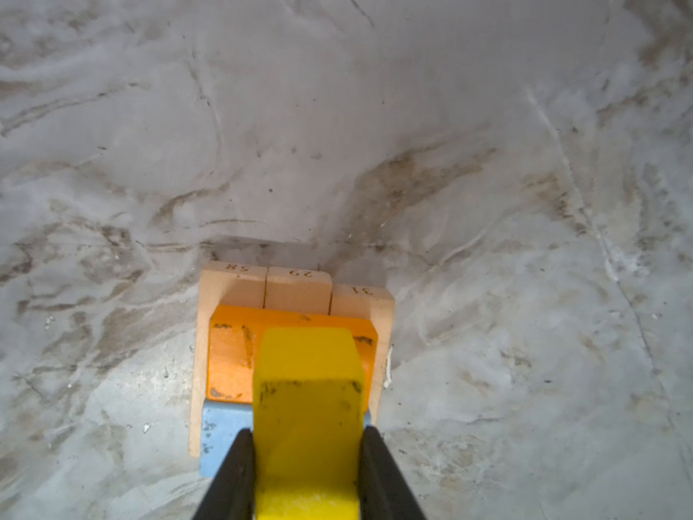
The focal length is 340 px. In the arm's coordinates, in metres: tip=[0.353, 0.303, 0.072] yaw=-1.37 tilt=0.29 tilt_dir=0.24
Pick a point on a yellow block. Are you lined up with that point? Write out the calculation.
Yellow block: pixel (308, 371)
Going straight down, the gripper lands at: (303, 449)
Offset right in the picture ≈ 0.002 m
Offset up in the picture ≈ 0.023 m
Picture right, in the arm's axes = (cos(yaw), sin(yaw)) = (cos(-1.37), sin(-1.37)) = (0.199, -0.980)
Picture up, in the arm's axes = (-sin(yaw), cos(yaw)) = (0.980, 0.199)
Move = offset right · picture right + offset up · picture up = 0.002 · (0.199, -0.980) + 0.023 · (0.980, 0.199) = (0.023, 0.003) m
Target = tip + move = (0.353, 0.303) + (0.023, 0.003) = (0.376, 0.306) m
Length of the move = √(0.023² + 0.003²) = 0.023 m
Lined up (within 0.02 m)? 0.023 ≥ 0.02, so no
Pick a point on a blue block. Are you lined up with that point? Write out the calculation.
Blue block: pixel (221, 434)
Going straight down, the gripper lands at: (303, 449)
Offset right in the picture ≈ -0.029 m
Offset up in the picture ≈ -0.013 m (as if seen from straight overhead; perspective puts the point's pixel above the landing spot)
Picture right, in the arm's axes = (cos(yaw), sin(yaw)) = (cos(-1.37), sin(-1.37)) = (0.199, -0.980)
Picture up, in the arm's axes = (-sin(yaw), cos(yaw)) = (0.980, 0.199)
Move = offset right · picture right + offset up · picture up = -0.029 · (0.199, -0.980) + (-0.013) · (0.980, 0.199) = (-0.019, 0.026) m
Target = tip + move = (0.353, 0.303) + (-0.019, 0.026) = (0.334, 0.329) m
Length of the move = √((-0.019)² + 0.026²) = 0.032 m
Lined up (within 0.02 m)? 0.032 ≥ 0.02, so no
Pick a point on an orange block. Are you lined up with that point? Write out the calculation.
Orange block: pixel (232, 356)
Going straight down, the gripper lands at: (303, 449)
Offset right in the picture ≈ -0.024 m
Offset up in the picture ≈ 0.014 m
Picture right, in the arm's axes = (cos(yaw), sin(yaw)) = (cos(-1.37), sin(-1.37)) = (0.199, -0.980)
Picture up, in the arm's axes = (-sin(yaw), cos(yaw)) = (0.980, 0.199)
Move = offset right · picture right + offset up · picture up = -0.024 · (0.199, -0.980) + 0.014 · (0.980, 0.199) = (0.009, 0.026) m
Target = tip + move = (0.353, 0.303) + (0.009, 0.026) = (0.362, 0.329) m
Length of the move = √(0.009² + 0.026²) = 0.028 m
Lined up (within 0.02 m)? 0.028 ≥ 0.02, so no
